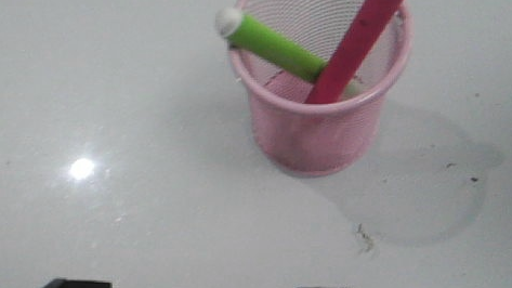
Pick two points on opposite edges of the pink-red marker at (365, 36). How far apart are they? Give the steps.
Physical span ≈ 1.5 cm
Endpoints: (349, 26), (375, 43)
Span in the image = √((375 - 349)² + (43 - 26)²) = 31 px
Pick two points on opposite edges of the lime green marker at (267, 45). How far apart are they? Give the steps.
Physical span ≈ 1.5 cm
Endpoints: (261, 57), (276, 31)
Span in the image = √((276 - 261)² + (57 - 31)²) = 30 px
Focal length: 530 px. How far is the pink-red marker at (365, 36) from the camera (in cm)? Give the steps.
Depth = focal length · physical span / span in the image = 530 · 1.5 / 31 = 25.6 cm
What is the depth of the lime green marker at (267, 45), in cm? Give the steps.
Depth = focal length · physical span / span in the image = 530 · 1.5 / 30 = 26.5 cm
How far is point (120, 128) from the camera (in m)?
0.379
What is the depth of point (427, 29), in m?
0.362
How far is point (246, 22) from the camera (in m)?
0.250
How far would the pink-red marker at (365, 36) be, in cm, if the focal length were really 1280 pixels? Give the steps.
Depth = focal length · physical span / span in the image = 1280 · 1.5 / 31 = 61.9 cm
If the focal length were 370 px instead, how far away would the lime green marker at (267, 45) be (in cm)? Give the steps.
Depth = focal length · physical span / span in the image = 370 · 1.5 / 30 = 18.5 cm
